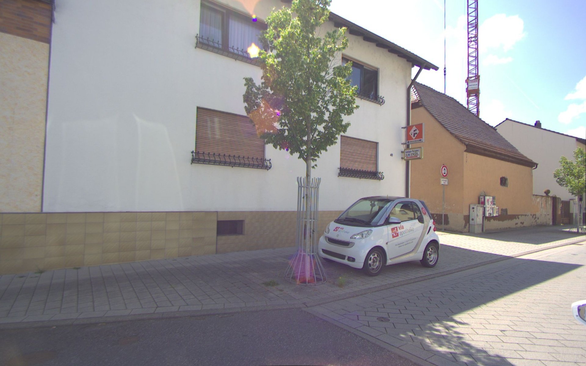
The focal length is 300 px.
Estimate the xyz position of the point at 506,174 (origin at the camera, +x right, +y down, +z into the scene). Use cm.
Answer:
(1305, -65, 1857)

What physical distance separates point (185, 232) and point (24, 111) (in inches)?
147

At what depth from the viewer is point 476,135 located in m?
18.1

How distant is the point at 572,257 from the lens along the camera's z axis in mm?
8430

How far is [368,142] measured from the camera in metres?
11.2

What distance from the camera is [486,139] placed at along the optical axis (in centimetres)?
1852

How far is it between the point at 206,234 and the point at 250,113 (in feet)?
11.1

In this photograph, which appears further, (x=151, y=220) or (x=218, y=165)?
(x=218, y=165)

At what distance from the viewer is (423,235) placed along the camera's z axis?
6.89m

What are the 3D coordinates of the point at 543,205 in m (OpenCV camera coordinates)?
(18.66, 1.44, 22.56)

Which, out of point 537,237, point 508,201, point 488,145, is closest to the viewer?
point 537,237

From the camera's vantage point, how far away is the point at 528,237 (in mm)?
13325

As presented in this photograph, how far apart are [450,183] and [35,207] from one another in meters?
16.3

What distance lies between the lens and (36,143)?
5.62m

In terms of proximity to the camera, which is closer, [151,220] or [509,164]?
[151,220]

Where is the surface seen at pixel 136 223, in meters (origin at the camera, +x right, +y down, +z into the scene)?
(-3.47, 0.80, 6.56)

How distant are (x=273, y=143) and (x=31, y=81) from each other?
4658mm

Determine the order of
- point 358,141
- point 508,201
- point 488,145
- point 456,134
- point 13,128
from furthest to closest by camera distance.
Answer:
1. point 508,201
2. point 488,145
3. point 456,134
4. point 358,141
5. point 13,128

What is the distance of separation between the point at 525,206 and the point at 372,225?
66.1 ft

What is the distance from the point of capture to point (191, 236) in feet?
23.7

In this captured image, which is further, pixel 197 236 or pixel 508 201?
pixel 508 201

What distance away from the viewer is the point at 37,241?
5582 mm

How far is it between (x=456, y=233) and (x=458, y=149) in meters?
4.31
